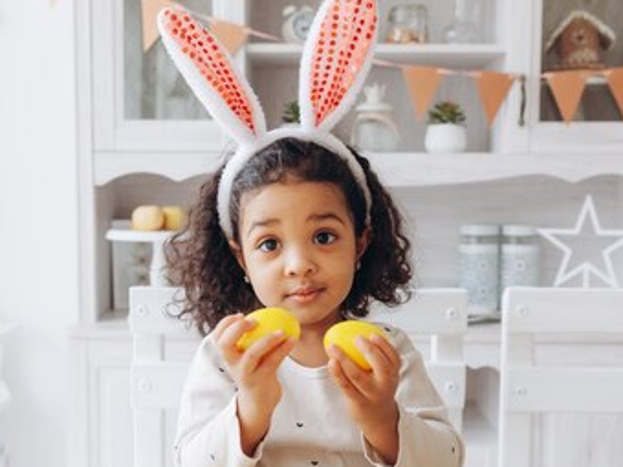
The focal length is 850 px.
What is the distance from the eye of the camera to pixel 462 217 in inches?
88.3

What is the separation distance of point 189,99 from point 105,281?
480 millimetres

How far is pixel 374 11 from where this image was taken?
0.84 m

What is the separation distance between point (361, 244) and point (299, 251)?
152 millimetres

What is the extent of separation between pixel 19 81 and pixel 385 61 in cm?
95

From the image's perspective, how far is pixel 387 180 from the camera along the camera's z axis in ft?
6.38

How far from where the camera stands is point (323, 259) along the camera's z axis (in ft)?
2.74

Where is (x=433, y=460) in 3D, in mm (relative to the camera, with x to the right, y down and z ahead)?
(121, 226, 845)

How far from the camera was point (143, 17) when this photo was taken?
75.3 inches

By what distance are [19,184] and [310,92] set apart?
156cm

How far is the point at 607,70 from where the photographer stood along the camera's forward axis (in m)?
1.92

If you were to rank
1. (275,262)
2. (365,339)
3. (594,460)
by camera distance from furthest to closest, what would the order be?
(594,460) → (275,262) → (365,339)

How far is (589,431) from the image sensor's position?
6.19 ft

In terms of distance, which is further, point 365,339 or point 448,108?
point 448,108

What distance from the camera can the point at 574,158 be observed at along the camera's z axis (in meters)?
1.94

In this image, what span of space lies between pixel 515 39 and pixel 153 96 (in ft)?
2.70

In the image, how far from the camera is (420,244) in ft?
7.37

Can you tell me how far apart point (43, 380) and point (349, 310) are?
1.48 metres

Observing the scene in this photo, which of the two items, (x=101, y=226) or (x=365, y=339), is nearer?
(x=365, y=339)

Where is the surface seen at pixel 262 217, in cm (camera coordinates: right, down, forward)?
(-5, -2, 84)

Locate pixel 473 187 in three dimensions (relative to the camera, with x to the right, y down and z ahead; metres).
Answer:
(0.42, -0.12, 2.24)

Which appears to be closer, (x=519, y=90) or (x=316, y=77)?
(x=316, y=77)

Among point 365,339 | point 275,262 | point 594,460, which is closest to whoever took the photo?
point 365,339
